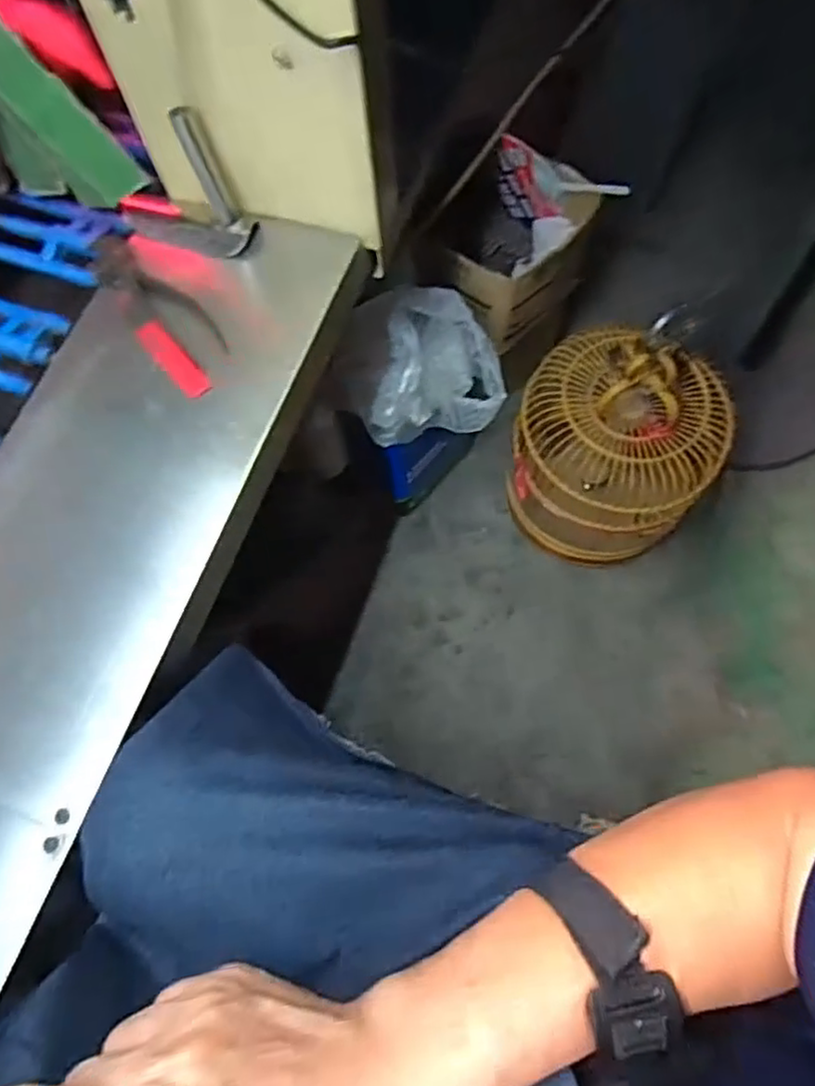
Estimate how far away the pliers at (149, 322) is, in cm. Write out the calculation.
Edges: (94, 248), (212, 388)
Actual span across the view ≈ 17.8 cm
Span in pixels = √((212 − 94)² + (388 − 248)²) = 183 px
Focal length ≈ 660 px
Depth = focal length × actual span ÷ span in pixels = 660 × 17.8 ÷ 183 = 64.2 cm
